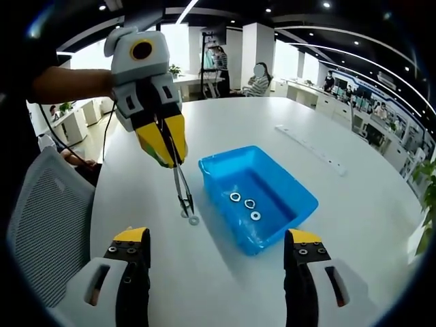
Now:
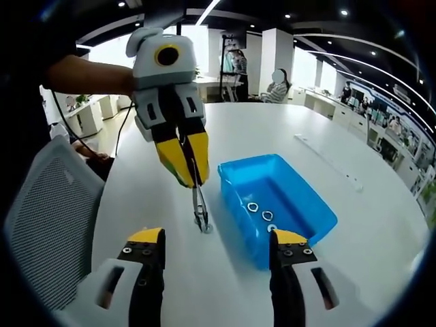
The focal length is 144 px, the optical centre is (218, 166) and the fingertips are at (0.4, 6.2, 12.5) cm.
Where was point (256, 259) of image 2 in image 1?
[241, 246]
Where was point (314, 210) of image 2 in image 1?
[295, 196]
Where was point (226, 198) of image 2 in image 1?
[209, 191]
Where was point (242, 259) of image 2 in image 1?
[228, 247]
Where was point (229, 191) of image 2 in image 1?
[212, 184]
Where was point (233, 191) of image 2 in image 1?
[215, 183]
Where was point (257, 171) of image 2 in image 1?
[237, 163]
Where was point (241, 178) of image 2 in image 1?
[222, 171]
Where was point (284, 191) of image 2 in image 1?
[265, 179]
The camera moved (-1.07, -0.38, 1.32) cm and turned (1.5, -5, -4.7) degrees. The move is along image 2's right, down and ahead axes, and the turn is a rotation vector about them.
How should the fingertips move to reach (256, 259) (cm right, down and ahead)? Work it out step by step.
Match in image 1: (241, 246)
Lens distortion: too large to triangulate
Estimated depth ≈ 14.6 cm
Right of the camera ≈ 4.6 cm
Down from the camera ≈ 11.5 cm
Offset = (right, down, depth) - fingertips = (4.6, 11.5, 14.6) - (0.4, 6.2, 12.5) = (4.2, 5.3, 2.1) cm
Between the fingers? no
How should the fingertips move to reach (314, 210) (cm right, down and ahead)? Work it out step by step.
Match in image 1: (295, 196)
Lens distortion: too large to triangulate
Estimated depth ≈ 17.5 cm
Right of the camera ≈ 14.4 cm
Down from the camera ≈ 6.7 cm
Offset = (right, down, depth) - fingertips = (14.4, 6.7, 17.5) - (0.4, 6.2, 12.5) = (14.0, 0.5, 5.0) cm
Between the fingers? no
